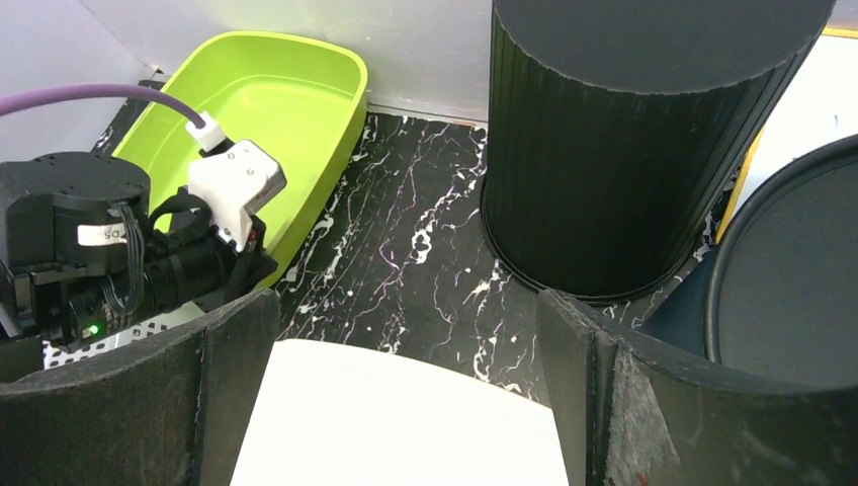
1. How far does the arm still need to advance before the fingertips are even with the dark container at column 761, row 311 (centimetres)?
1.6 centimetres
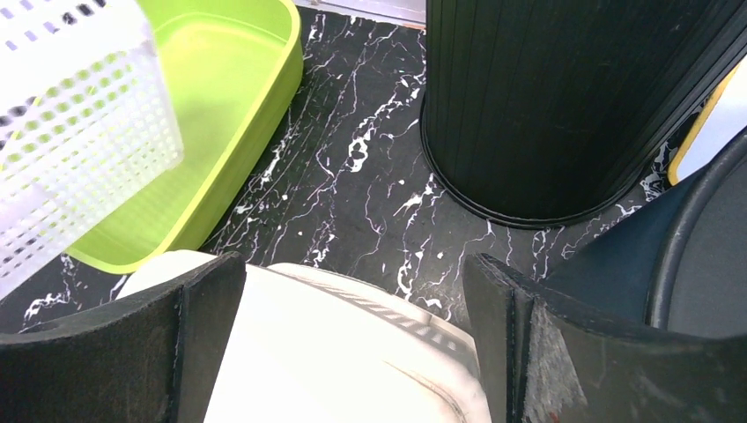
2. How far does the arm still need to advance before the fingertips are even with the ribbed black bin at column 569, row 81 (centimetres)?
8.9 centimetres
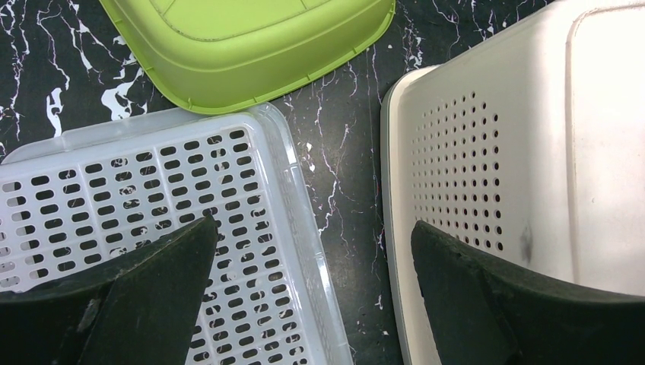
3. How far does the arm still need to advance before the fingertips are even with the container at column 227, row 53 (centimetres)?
15.7 centimetres
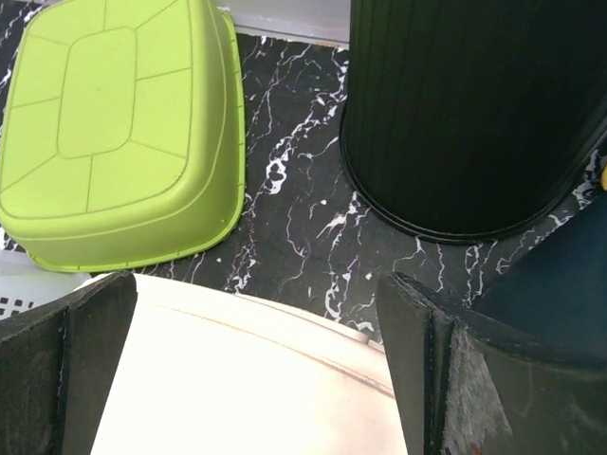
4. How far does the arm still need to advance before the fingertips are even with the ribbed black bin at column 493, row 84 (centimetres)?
10.9 centimetres
